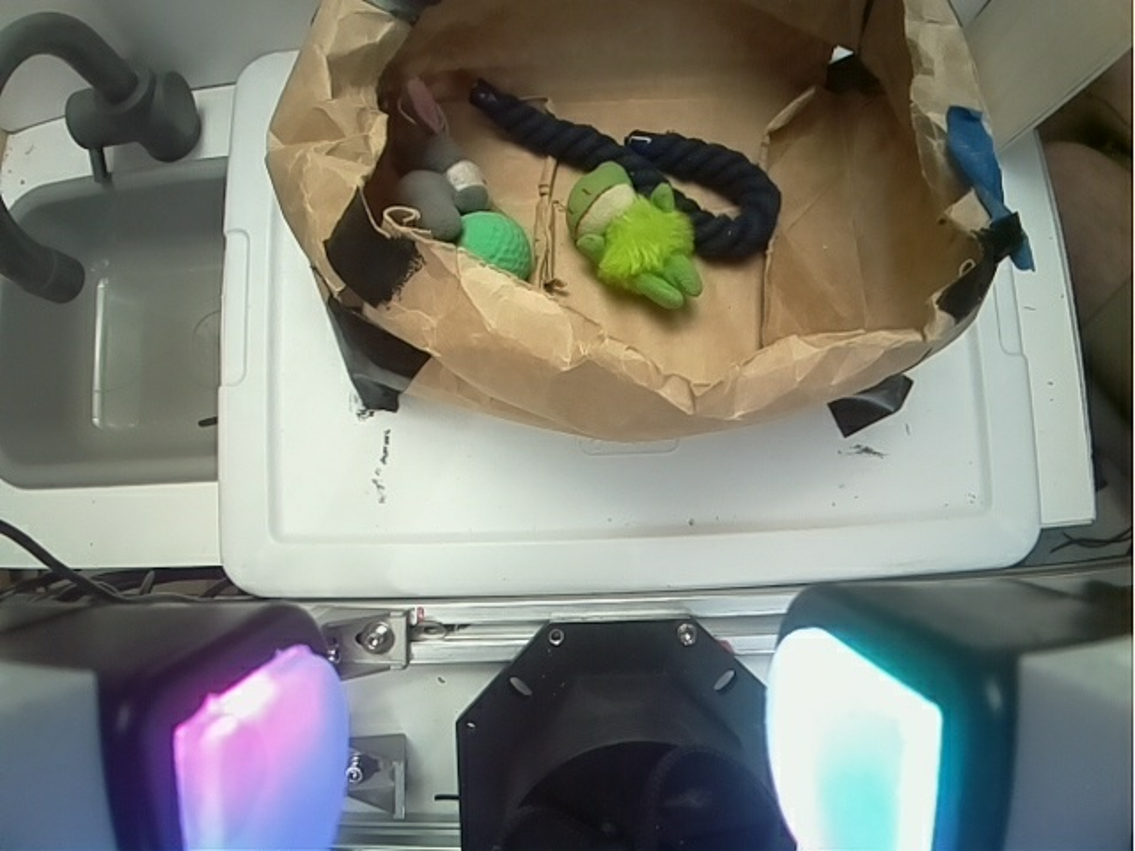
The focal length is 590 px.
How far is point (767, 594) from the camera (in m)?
0.280
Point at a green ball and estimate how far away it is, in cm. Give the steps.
Location: (493, 238)
Endpoints: (463, 223), (531, 257)
Size in pixels = √((531 − 463)² + (257 − 223)²) = 76 px
Real size ≈ 3.3 cm
Distance from the camera = focal length × real size ÷ size in pixels = 590 × 3.3 ÷ 76 = 25.6 cm
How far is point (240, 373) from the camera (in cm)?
30.0
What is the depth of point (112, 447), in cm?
34.2
